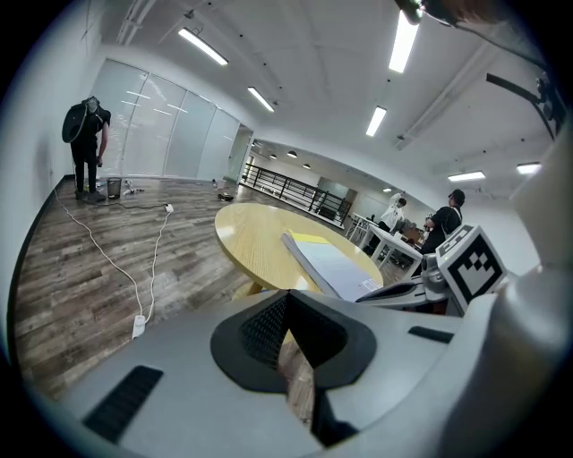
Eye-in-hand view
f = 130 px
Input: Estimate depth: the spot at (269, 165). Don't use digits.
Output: five hundred ninety-eight centimetres
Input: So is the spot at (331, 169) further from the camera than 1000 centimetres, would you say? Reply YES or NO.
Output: NO
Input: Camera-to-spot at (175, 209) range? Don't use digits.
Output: one hundred sixty-four centimetres
